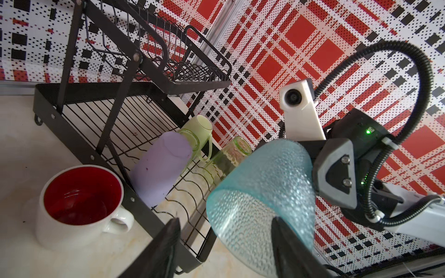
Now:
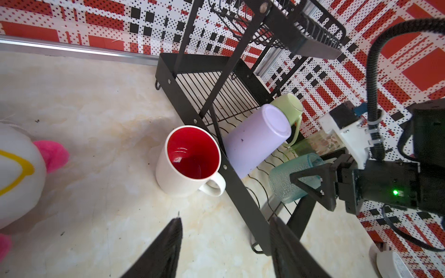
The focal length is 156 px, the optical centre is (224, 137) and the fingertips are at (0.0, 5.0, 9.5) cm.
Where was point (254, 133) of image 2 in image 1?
[157, 161]
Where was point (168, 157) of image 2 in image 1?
[44, 210]
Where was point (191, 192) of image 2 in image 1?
[93, 238]
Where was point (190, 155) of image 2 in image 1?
[89, 195]
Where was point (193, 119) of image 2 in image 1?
[90, 155]
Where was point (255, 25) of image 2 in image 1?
[133, 69]
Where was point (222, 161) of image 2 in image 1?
[126, 195]
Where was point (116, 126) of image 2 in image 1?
out of view
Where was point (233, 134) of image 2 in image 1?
[139, 164]
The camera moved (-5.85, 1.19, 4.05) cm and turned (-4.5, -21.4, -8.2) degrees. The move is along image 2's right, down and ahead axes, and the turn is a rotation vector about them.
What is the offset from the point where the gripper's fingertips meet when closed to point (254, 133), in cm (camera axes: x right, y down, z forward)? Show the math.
Same point in image 1: (157, 161)
Lens distortion: small
Without the rotation = (157, 161) rotated by (4.5, 21.4, 8.2) degrees = (217, 142)
Parallax in x = 217 − 254 = -37 px
Pixels from centre = 217 − 224 = -7 px
Depth = (focal length × move right − pixels from centre × move ahead) / parallax = (156 × (-5.85) − (-7) × 4.05) / (-37) = (-912.6 − (-28.35)) / (-37) = -884.25 / (-37) = 23.9 cm
Right of the camera = (x − centre x) × depth / focal length = (254 − 224) × 23.9 / 156 = 4.6 cm
Down from the camera = (y − centre y) × depth / focal length = (133 − 137) × 23.9 / 156 = -0.6 cm
From the fingertips = (right, down, depth) − fingertips = (4.6, -0.6, 23.9) − (0.0, 5.0, 9.5) = (4.6, -5.6, 14.4) cm
Between the fingers? no
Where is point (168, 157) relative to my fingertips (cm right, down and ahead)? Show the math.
Same point in image 1: (44, 210)
Lens distortion: small
Without the rotation = (44, 210) rotated by (4.5, 21.4, 8.2) degrees = (139, 163)
Parallax in x = 139 − 168 = -29 px
Pixels from centre = 139 − 224 = -85 px
Depth = (focal length × move right − pixels from centre × move ahead) / parallax = (156 × (-5.85) − (-85) × 4.05) / (-29) = (-912.6 − (-344.25)) / (-29) = -568.35 / (-29) = 19.6 cm
Right of the camera = (x − centre x) × depth / focal length = (168 − 224) × 19.6 / 156 = -7.0 cm
Down from the camera = (y − centre y) × depth / focal length = (157 − 137) × 19.6 / 156 = 2.5 cm
From the fingertips = (right, down, depth) − fingertips = (-7.0, 2.5, 19.6) − (0.0, 5.0, 9.5) = (-7.0, -2.5, 10.1) cm
Between the fingers? no
